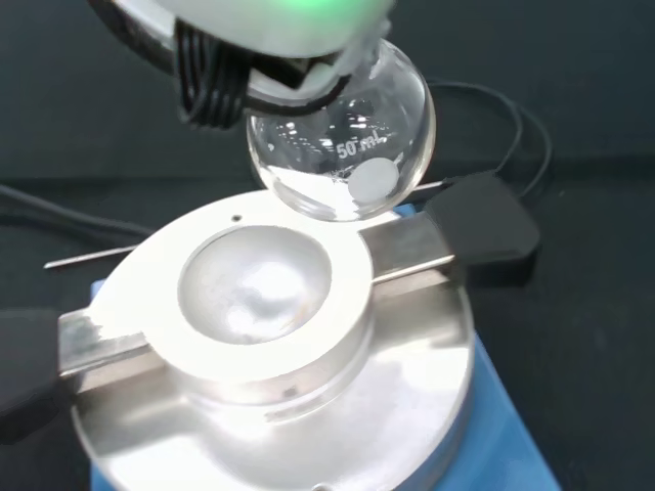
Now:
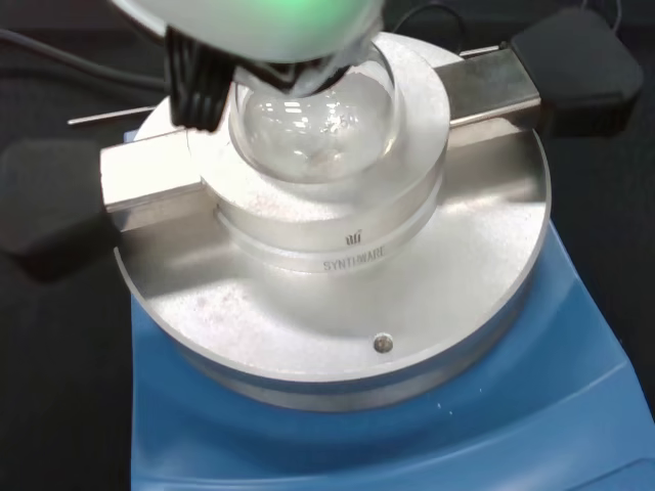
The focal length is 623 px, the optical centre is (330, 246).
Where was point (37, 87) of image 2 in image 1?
[17, 234]
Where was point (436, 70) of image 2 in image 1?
[361, 232]
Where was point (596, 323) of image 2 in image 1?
[530, 456]
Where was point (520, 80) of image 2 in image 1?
[434, 240]
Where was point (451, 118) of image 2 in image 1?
[374, 276]
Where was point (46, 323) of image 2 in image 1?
[15, 470]
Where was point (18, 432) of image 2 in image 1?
out of view
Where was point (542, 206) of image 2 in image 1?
[466, 348]
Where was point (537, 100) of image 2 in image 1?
[450, 258]
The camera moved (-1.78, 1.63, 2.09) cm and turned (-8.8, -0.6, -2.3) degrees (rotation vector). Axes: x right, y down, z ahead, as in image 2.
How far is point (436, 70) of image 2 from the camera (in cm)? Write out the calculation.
Match in image 1: (361, 232)
Lens distortion: small
Without the rotation = (361, 232) rotated by (8.8, 0.6, 2.3) degrees = (371, 137)
Shift in y = 137 - 70 = 67 px
Pixels from centre = 137 - 246 = -109 px
Depth = (focal length × move down - pixels from centre × move ahead) / shift = (623 × 1.63 - (-109) × 2.09) / 67 = (1015.49 - (-227.81)) / 67 = 1243.3 / 67 = 18.6 cm
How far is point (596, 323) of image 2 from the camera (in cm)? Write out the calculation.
Match in image 1: (530, 456)
Lens distortion: small
Without the rotation = (530, 456) rotated by (8.8, 0.6, 2.3) degrees = (523, 362)
Shift in x = 523 - 596 = -73 px
Pixels from centre = 523 - 330 = 193 px
Depth = (focal length × move right - pixels from centre × move ahead) / shift = (623 × (-1.78) - 193 × 2.09) / (-73) = (-1108.94 - 403.37) / (-73) = -1512.31 / (-73) = 20.7 cm
